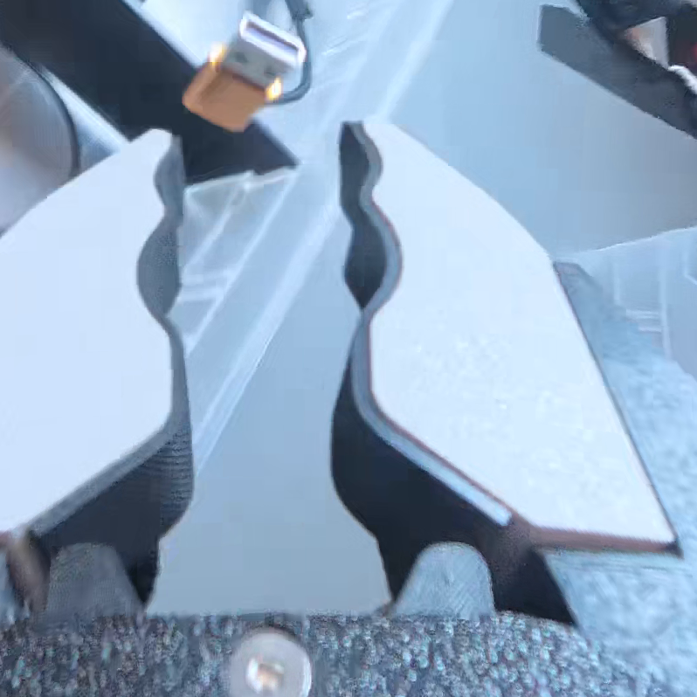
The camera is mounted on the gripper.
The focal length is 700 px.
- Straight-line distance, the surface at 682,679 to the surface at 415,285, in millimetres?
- 46 millimetres
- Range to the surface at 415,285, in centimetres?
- 9 centimetres
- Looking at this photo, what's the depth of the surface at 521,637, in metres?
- 0.06 metres
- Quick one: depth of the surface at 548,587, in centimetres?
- 7 centimetres
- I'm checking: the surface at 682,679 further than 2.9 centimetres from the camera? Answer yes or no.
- Yes
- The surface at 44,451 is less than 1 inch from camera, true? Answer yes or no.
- No
